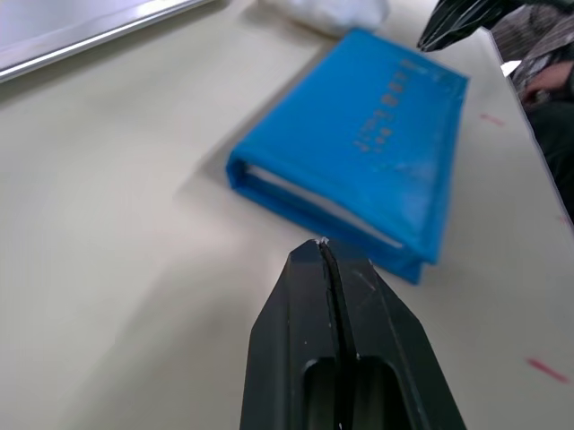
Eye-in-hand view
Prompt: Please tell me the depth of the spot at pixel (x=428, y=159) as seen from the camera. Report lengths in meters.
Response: 0.160 meters.

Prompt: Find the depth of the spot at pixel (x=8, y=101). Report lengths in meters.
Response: 0.130 meters.

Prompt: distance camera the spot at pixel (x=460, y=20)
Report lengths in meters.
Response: 0.238 meters.

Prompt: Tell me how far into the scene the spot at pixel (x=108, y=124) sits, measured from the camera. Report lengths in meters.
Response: 0.140 meters.

